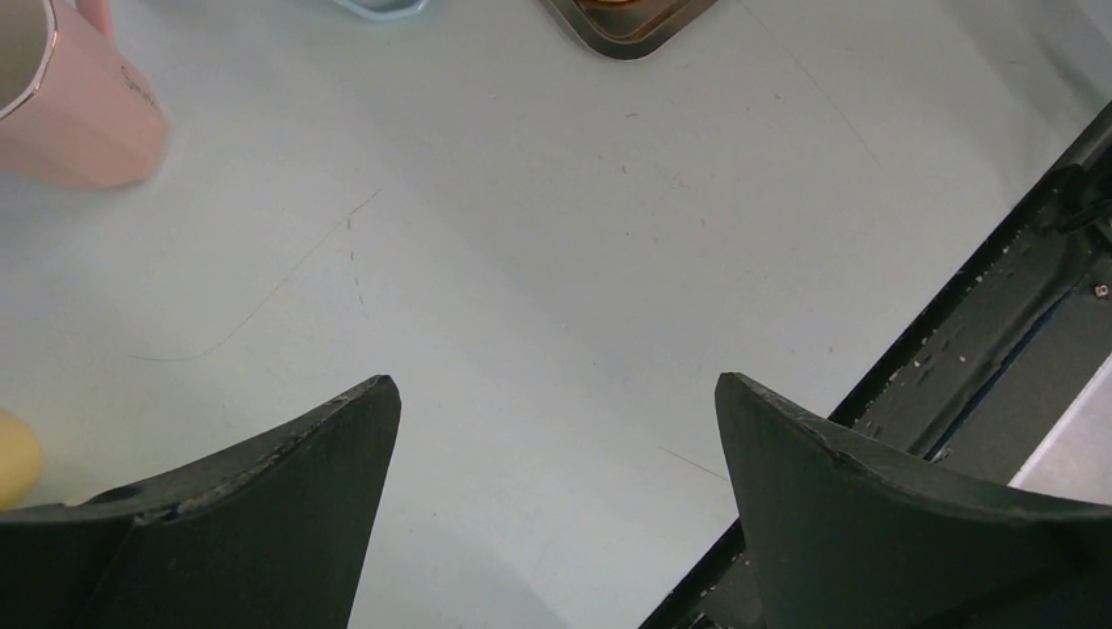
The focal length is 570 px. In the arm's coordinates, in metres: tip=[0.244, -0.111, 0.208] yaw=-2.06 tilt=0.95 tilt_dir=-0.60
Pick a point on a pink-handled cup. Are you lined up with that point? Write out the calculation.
Pink-handled cup: pixel (83, 121)
Going straight down, the gripper lands at: (505, 370)
Gap right in the picture ≈ -0.193 m
Gap up in the picture ≈ 0.113 m
Picture right, in the arm's axes = (cos(yaw), sin(yaw)) = (cos(-2.06), sin(-2.06)) = (-0.470, -0.883)
Picture up, in the arm's axes = (-sin(yaw), cos(yaw)) = (0.883, -0.470)
Move = gap right · picture right + gap up · picture up = -0.193 · (-0.470, -0.883) + 0.113 · (0.883, -0.470) = (0.190, 0.117) m
New position = tip + move = (0.244, -0.111) + (0.190, 0.117) = (0.434, 0.006) m
Distance to move = √(0.190² + 0.117²) = 0.223 m
Lined up (within 0.02 m)? 0.223 ≥ 0.02, so no
